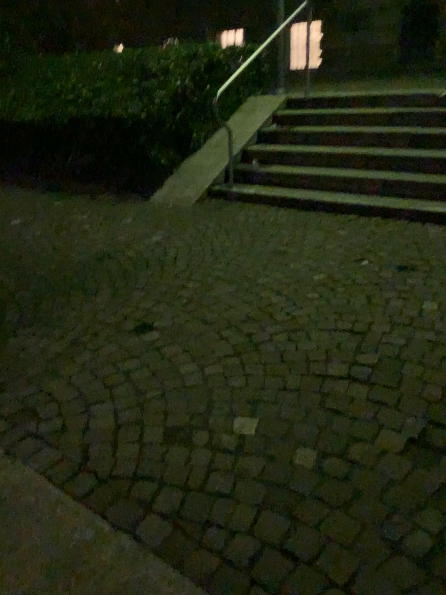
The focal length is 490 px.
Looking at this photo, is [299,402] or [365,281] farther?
[365,281]

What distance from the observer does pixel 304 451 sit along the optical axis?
1706 mm

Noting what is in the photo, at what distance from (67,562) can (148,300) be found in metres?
1.72

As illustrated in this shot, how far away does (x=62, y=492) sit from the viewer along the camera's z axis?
1.56 m

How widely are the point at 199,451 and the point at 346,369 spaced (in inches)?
31.1

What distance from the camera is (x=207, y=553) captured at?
53.1 inches

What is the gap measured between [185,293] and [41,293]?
95cm

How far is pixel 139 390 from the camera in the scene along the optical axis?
6.85 feet

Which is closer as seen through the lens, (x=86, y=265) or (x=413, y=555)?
(x=413, y=555)

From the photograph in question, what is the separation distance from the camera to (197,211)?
4.72m

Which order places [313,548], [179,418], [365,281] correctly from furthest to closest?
[365,281] → [179,418] → [313,548]

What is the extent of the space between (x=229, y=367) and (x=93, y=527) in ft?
3.12

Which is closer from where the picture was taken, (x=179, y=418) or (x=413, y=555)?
(x=413, y=555)

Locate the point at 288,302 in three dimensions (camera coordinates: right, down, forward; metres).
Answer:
(0.38, 0.06, 2.80)

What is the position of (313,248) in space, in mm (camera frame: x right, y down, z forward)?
(660, -304, 3539)

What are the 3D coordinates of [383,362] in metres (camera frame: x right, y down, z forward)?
(0.71, 0.32, 2.17)

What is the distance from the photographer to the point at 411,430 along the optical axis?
176 cm

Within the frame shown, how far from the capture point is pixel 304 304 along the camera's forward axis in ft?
9.02

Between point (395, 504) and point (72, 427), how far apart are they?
1.16 metres

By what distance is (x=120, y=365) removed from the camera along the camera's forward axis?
2295 millimetres

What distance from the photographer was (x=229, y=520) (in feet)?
4.72

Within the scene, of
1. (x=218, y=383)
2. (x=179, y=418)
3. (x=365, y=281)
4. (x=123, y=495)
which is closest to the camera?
(x=123, y=495)

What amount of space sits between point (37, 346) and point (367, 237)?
241cm
